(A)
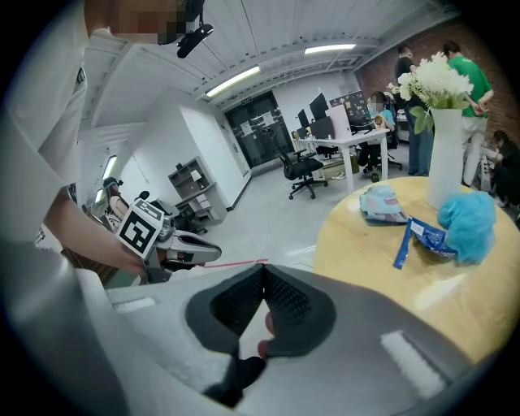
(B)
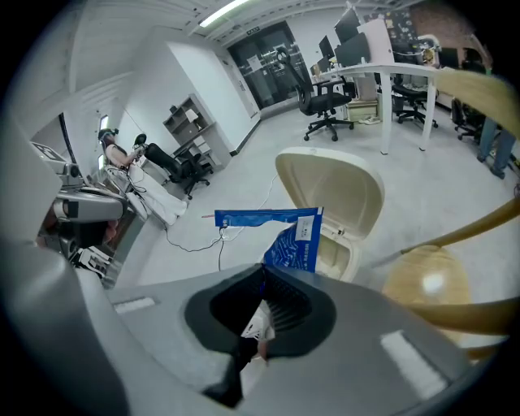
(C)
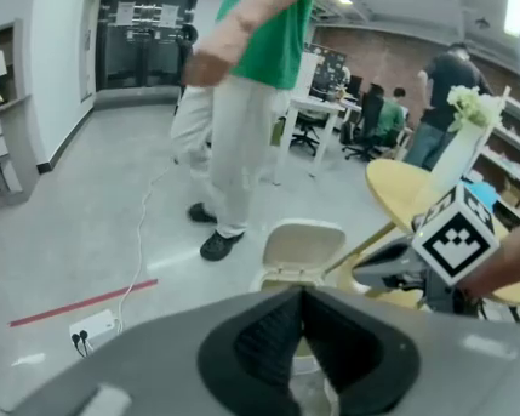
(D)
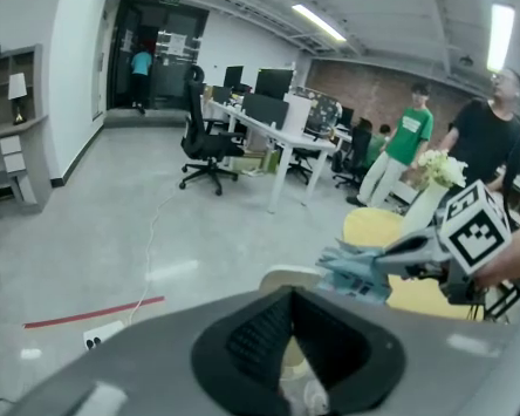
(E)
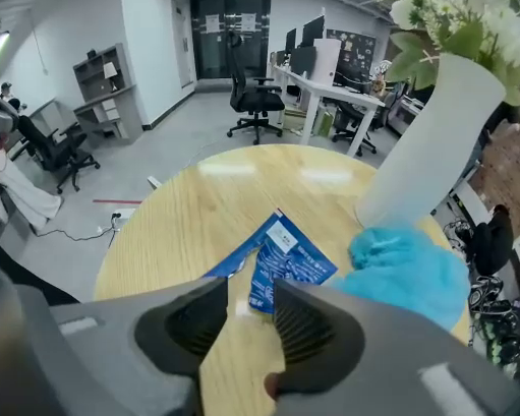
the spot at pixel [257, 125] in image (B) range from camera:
3.11 m
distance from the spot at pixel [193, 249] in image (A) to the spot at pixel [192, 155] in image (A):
2.47 m
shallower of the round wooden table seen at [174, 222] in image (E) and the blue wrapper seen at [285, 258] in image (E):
the blue wrapper
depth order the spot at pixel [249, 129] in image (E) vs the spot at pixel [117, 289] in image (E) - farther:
the spot at pixel [249, 129] in image (E)
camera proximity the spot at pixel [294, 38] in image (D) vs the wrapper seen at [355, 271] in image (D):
the wrapper seen at [355, 271] in image (D)
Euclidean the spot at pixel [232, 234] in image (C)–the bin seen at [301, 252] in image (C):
0.59 m
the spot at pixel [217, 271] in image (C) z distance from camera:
0.93 m
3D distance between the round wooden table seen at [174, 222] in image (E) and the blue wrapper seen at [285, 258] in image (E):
0.15 m
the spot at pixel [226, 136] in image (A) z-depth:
3.39 m
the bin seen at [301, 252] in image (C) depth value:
0.45 m
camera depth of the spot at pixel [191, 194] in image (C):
1.34 m
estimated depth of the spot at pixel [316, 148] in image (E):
0.34 m
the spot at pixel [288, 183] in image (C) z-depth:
1.67 m
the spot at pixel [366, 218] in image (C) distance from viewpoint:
1.43 m
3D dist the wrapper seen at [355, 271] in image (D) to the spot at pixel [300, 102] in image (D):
1.33 m
